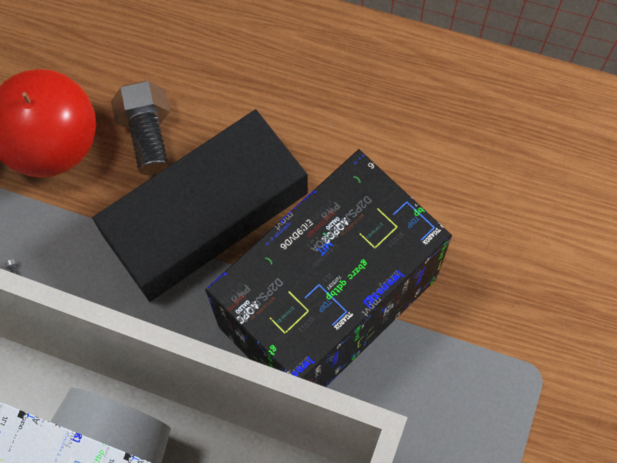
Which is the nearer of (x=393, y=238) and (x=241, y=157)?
(x=393, y=238)

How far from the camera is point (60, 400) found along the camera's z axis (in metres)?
0.66

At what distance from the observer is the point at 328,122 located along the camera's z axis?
0.72 m

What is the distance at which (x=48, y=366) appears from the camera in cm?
66.5

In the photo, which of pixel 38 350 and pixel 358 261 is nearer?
pixel 358 261

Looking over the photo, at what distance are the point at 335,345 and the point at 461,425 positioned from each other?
0.391ft

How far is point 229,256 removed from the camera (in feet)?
2.27

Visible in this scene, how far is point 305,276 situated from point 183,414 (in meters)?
0.13

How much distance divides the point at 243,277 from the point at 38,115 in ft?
0.56

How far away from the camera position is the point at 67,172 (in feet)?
2.33

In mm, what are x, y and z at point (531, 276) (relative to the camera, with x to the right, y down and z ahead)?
(139, 28, 685)

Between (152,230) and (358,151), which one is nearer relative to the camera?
(358,151)

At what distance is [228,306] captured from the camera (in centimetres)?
59.0

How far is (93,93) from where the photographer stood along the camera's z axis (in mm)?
729

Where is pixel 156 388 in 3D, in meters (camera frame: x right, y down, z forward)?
(-0.088, 0.090, 0.632)

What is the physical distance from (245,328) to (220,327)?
0.268ft

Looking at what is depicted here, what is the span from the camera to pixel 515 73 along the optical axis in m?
0.73

